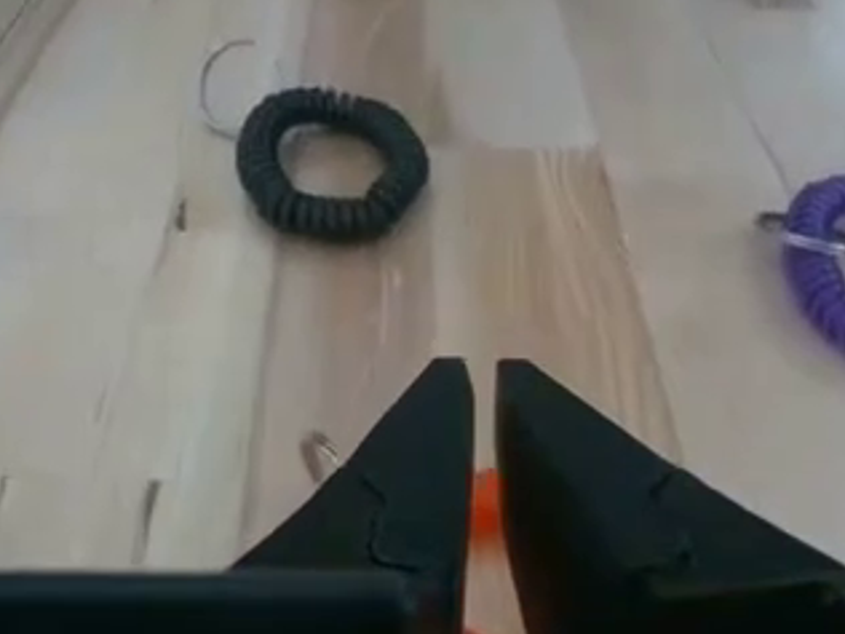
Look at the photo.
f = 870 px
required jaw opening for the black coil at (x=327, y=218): 4.6 cm
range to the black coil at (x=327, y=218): 19.2 cm
